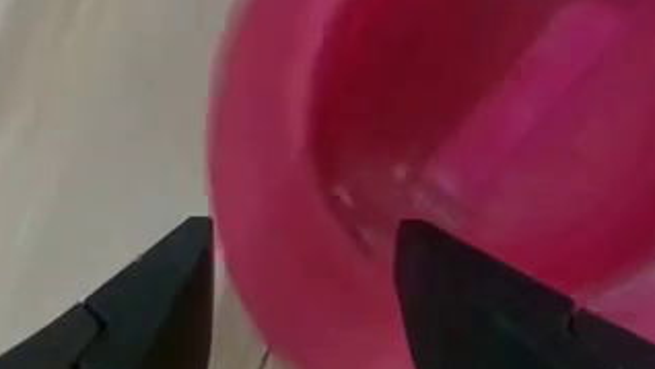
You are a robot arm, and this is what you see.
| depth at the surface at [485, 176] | 0.15 m |
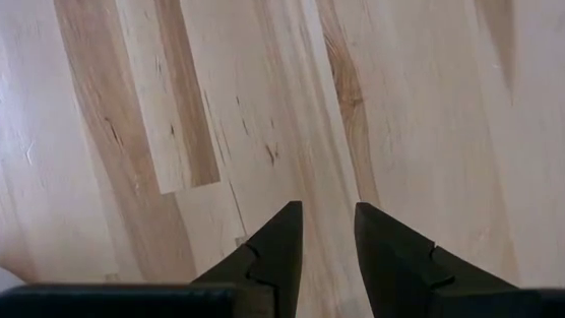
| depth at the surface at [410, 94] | 0.21 m |
